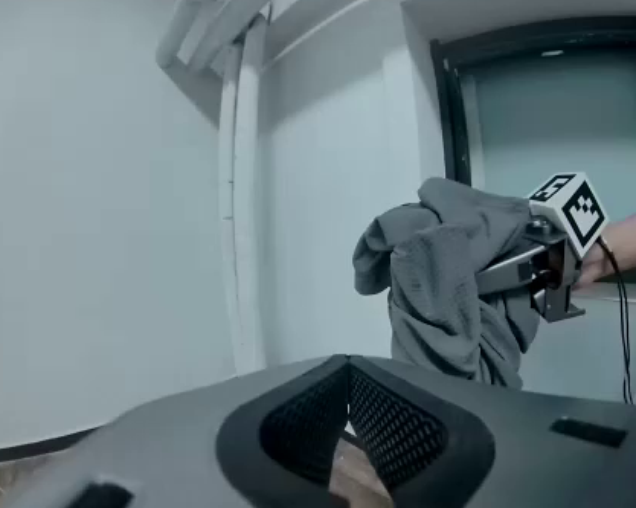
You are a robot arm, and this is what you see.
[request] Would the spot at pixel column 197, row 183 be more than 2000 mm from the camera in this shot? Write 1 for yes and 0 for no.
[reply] 0
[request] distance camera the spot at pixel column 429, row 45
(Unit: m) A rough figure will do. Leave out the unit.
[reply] 0.56
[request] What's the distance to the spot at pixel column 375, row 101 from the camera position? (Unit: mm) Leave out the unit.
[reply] 663
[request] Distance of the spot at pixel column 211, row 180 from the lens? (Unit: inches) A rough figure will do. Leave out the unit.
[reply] 47
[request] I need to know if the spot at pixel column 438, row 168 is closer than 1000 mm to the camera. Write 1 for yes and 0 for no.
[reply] 1
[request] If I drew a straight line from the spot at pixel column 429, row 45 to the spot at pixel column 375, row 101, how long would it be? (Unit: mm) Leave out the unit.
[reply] 300
